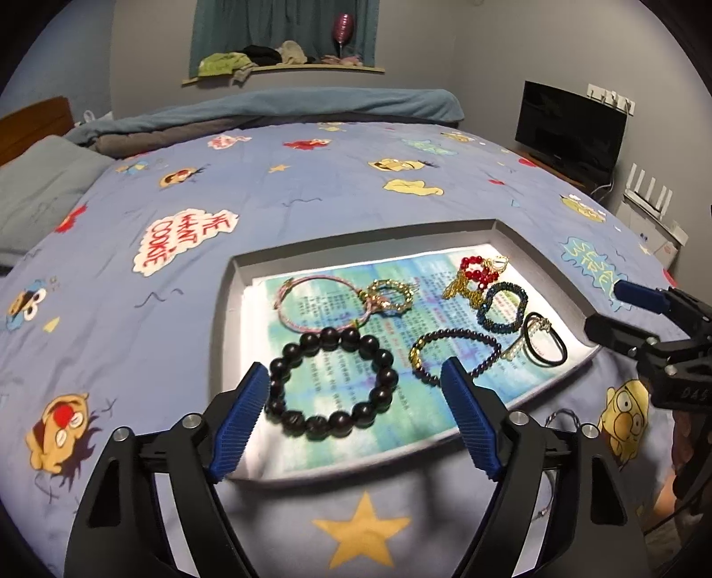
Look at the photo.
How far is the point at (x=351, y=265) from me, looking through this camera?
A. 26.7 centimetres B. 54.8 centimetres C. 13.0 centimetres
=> A. 26.7 centimetres
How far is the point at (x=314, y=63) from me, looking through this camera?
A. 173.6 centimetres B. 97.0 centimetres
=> A. 173.6 centimetres
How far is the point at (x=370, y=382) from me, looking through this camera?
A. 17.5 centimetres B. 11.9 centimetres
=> A. 17.5 centimetres
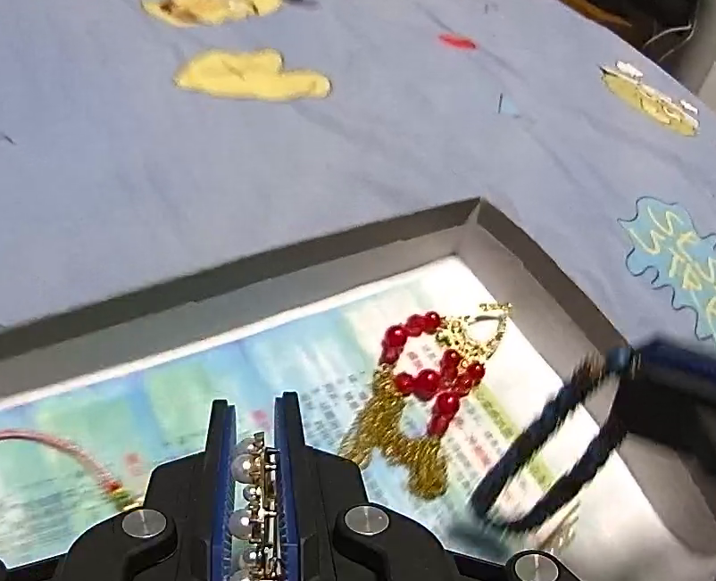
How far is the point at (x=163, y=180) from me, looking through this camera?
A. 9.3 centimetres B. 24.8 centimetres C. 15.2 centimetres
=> B. 24.8 centimetres
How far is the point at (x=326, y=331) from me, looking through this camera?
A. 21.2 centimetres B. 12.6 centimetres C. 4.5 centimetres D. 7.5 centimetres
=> A. 21.2 centimetres
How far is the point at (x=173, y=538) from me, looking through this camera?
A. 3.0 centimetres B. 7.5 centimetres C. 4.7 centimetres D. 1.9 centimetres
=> B. 7.5 centimetres
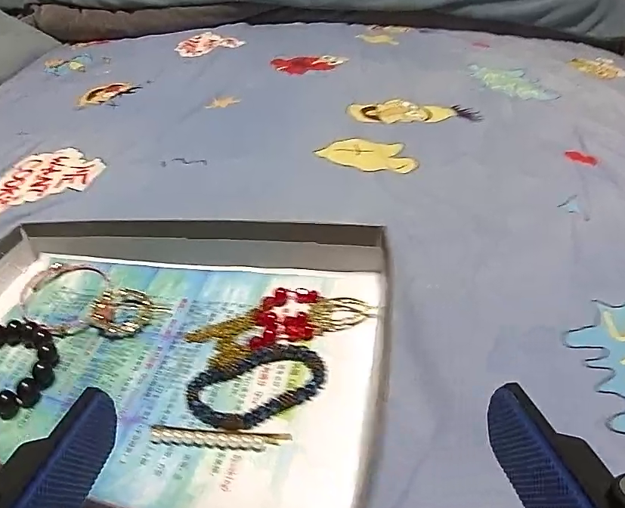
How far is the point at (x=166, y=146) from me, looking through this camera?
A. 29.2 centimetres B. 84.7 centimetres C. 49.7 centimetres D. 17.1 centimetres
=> C. 49.7 centimetres
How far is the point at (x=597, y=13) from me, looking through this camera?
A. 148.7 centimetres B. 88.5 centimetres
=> B. 88.5 centimetres
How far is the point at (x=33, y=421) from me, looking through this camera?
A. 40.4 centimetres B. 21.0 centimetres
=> B. 21.0 centimetres
